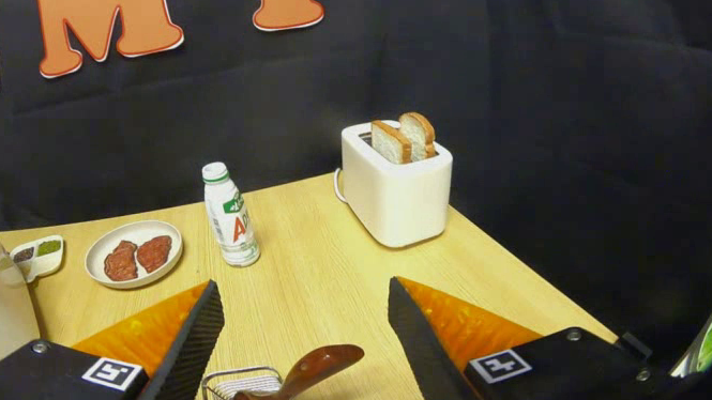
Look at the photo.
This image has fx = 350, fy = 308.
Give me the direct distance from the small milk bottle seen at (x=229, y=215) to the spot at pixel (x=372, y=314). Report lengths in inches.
9.8 in.
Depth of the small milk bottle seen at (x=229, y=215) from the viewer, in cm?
46.0 cm.
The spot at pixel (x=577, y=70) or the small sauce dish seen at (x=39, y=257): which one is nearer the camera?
The small sauce dish seen at (x=39, y=257).
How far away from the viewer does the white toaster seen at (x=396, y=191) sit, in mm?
464 mm.
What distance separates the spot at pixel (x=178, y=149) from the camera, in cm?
69.3 cm.
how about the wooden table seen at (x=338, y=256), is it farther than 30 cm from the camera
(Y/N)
Y.
